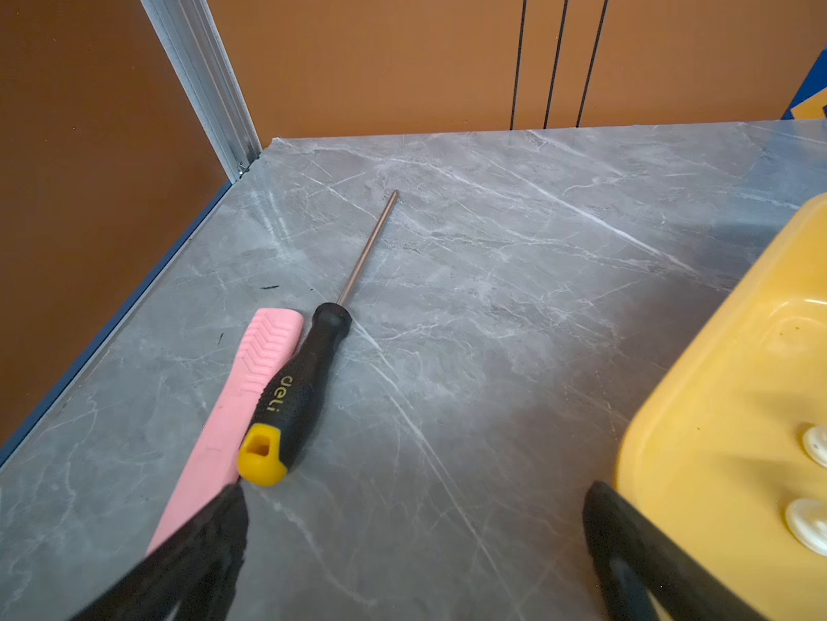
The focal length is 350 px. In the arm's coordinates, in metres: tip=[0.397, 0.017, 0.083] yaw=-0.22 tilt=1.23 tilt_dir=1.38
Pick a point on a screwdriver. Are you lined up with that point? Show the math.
Screwdriver: at (286, 415)
Where the gripper would land if lowered vertically: (425, 561)
Offset right in the image ≈ -0.063 m
Offset up in the image ≈ 0.051 m
Image right, in the arm's axes = (cos(yaw), sin(yaw)) = (cos(-0.22), sin(-0.22)) = (0.976, -0.218)
Image up, in the arm's axes = (-sin(yaw), cos(yaw)) = (0.218, 0.976)
Move = offset right × image right + offset up × image up = -0.063 × (0.976, -0.218) + 0.051 × (0.218, 0.976) = (-0.050, 0.064) m
Target = tip + move = (0.397, 0.017) + (-0.050, 0.064) = (0.347, 0.081) m
Length of the move = √((-0.050)² + 0.064²) = 0.081 m
Lined up (within 0.02 m)? 0.081 ≥ 0.02, so no
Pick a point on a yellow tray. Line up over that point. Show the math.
Yellow tray: at (809, 348)
Where the gripper would land if lowered vertically: (425, 561)
Offset right in the image ≈ 0.209 m
Offset up in the image ≈ 0.083 m
Image right, in the arm's axes = (cos(yaw), sin(yaw)) = (cos(-0.22), sin(-0.22)) = (0.976, -0.218)
Image up, in the arm's axes = (-sin(yaw), cos(yaw)) = (0.218, 0.976)
Move = offset right × image right + offset up × image up = 0.209 × (0.976, -0.218) + 0.083 × (0.218, 0.976) = (0.222, 0.035) m
Target = tip + move = (0.397, 0.017) + (0.222, 0.035) = (0.619, 0.052) m
Length of the move = √(0.222² + 0.035²) = 0.225 m
Lined up already (within 0.02 m)? 0.225 ≥ 0.02, so no
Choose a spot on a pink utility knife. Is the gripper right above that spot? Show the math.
Pink utility knife: at (272, 335)
Where the gripper would land if lowered vertically: (425, 561)
Offset right in the image ≈ -0.089 m
Offset up in the image ≈ 0.106 m
Image right, in the arm's axes = (cos(yaw), sin(yaw)) = (cos(-0.22), sin(-0.22)) = (0.976, -0.218)
Image up, in the arm's axes = (-sin(yaw), cos(yaw)) = (0.218, 0.976)
Move = offset right × image right + offset up × image up = -0.089 × (0.976, -0.218) + 0.106 × (0.218, 0.976) = (-0.064, 0.123) m
Target = tip + move = (0.397, 0.017) + (-0.064, 0.123) = (0.333, 0.140) m
Length of the move = √((-0.064)² + 0.123²) = 0.139 m
Lined up (within 0.02 m)? 0.139 ≥ 0.02, so no
